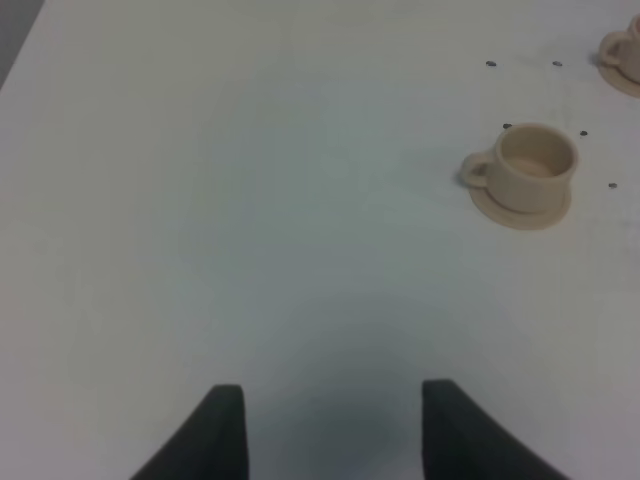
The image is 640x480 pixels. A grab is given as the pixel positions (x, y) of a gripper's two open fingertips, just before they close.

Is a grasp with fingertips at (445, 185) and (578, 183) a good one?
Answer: Yes

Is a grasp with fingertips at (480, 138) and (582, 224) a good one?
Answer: Yes

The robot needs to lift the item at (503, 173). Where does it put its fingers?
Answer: [[446, 160], [579, 206]]

